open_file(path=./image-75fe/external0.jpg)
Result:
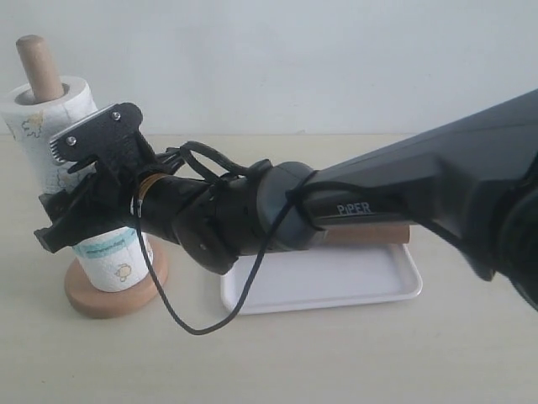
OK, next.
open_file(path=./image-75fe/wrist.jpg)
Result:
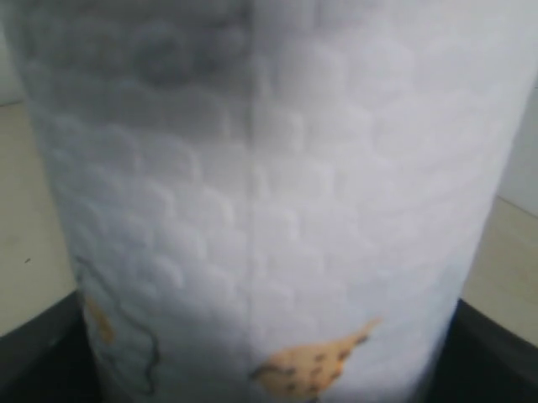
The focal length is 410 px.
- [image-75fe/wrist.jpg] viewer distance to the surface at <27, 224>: 13.6 in.
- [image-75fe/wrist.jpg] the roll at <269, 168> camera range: 2.0 in.
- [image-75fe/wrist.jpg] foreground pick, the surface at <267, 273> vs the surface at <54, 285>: The surface at <267, 273>.
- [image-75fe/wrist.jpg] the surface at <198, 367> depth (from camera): 2.5 in.
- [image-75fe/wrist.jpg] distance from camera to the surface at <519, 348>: 2.7 in.
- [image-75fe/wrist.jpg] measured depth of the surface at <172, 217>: 2.2 in.
